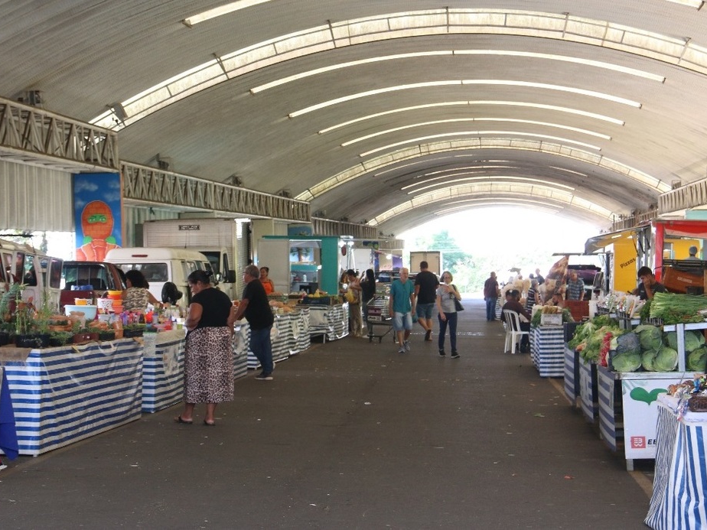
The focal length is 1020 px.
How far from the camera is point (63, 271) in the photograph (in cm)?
1801

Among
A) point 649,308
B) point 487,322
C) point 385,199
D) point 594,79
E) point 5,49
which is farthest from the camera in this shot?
point 385,199

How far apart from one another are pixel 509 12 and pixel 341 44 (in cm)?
382

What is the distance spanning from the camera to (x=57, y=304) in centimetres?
1462

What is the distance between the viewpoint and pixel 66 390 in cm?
917

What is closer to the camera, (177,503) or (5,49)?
(177,503)

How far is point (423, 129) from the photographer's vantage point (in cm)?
3824

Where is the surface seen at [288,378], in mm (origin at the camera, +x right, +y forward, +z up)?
(-995, 15541, -1721)

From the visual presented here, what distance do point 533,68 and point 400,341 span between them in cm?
961

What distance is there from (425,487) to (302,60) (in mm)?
17439

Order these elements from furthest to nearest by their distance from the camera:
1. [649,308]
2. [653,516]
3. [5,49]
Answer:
[5,49]
[649,308]
[653,516]

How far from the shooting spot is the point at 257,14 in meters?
19.8

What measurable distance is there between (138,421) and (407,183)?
45.3 metres

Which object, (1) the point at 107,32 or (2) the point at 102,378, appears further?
(1) the point at 107,32

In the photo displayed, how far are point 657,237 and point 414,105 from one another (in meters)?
15.1

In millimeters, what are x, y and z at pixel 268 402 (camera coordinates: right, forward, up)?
(-1051, 12586, -1696)

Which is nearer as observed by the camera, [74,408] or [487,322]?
[74,408]

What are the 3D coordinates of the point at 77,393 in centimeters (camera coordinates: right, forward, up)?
(-256, 943, -119)

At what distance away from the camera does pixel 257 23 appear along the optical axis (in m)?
20.4

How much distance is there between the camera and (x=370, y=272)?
28523 mm

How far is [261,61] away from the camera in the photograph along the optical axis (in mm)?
23342

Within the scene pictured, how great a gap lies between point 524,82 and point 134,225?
11740 millimetres

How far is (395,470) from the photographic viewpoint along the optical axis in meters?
8.37
